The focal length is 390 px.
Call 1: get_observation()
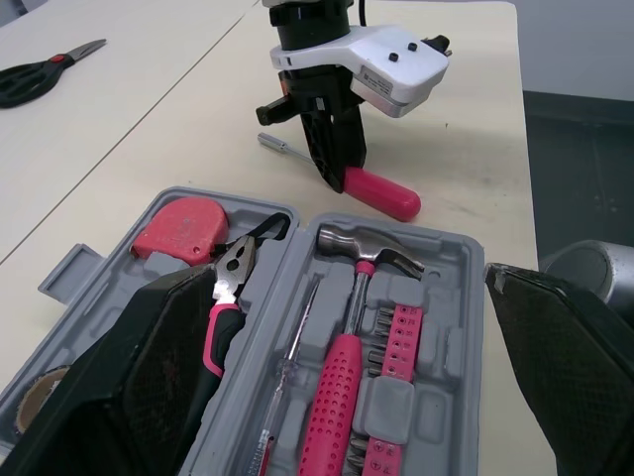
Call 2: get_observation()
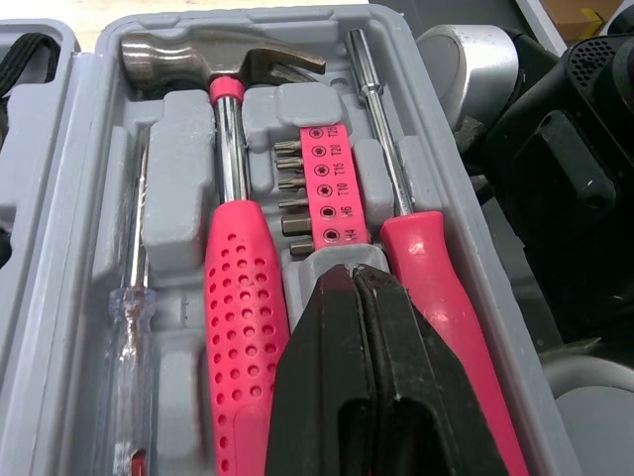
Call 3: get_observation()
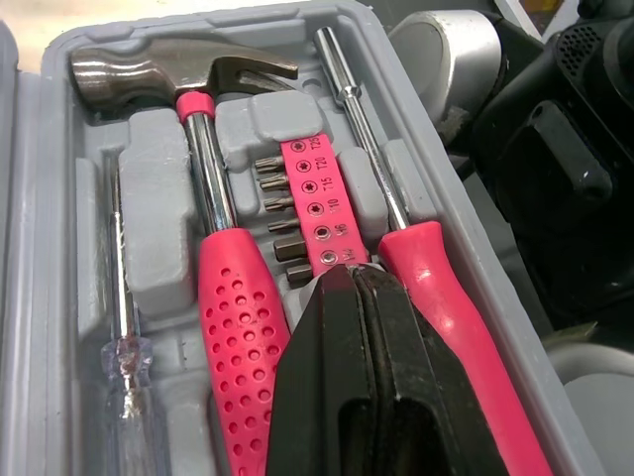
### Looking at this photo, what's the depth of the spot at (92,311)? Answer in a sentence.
Measured from the camera, the spot at (92,311) is 9.3 centimetres away.

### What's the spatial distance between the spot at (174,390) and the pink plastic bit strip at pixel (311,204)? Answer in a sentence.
The spot at (174,390) and the pink plastic bit strip at pixel (311,204) sit about 5.8 centimetres from each other.

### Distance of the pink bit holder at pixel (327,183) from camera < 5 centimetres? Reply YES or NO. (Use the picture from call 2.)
NO

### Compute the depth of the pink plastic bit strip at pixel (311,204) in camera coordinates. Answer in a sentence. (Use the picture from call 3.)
The pink plastic bit strip at pixel (311,204) is at a depth of 10.9 centimetres.

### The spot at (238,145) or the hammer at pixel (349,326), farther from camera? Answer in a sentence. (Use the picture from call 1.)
Looking at the spot at (238,145) and the hammer at pixel (349,326), the one further back is the spot at (238,145).

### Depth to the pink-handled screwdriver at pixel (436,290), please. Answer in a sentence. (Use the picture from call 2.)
The photo places the pink-handled screwdriver at pixel (436,290) at a depth of 10.4 centimetres.

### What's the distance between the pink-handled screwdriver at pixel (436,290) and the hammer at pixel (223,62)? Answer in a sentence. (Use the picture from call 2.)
The pink-handled screwdriver at pixel (436,290) and the hammer at pixel (223,62) are 10.7 centimetres apart.

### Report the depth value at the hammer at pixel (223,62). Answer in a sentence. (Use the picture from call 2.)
Looking through the camera, the hammer at pixel (223,62) is about 14.0 centimetres away.

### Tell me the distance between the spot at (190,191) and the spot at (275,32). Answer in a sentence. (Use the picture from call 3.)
The spot at (190,191) and the spot at (275,32) sit about 7.1 centimetres from each other.

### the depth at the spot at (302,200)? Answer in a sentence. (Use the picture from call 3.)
The spot at (302,200) has a depth from the camera of 10.9 centimetres.

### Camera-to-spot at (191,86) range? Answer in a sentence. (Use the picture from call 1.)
The distance between the camera and the spot at (191,86) comes out to 45.2 centimetres.

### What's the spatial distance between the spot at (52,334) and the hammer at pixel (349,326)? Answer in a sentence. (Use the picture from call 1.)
The distance separating the spot at (52,334) and the hammer at pixel (349,326) is roughly 17.3 centimetres.

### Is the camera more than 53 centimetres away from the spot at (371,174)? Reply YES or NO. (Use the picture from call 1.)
NO

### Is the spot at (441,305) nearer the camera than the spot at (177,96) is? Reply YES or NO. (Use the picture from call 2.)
YES

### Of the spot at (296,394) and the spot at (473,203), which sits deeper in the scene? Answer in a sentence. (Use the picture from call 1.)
Of the spot at (296,394) and the spot at (473,203), the more remote from the camera is the spot at (473,203).

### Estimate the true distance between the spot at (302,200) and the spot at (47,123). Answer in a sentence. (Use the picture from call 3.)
The Euclidean distance from the spot at (302,200) to the spot at (47,123) measures 7.5 centimetres.

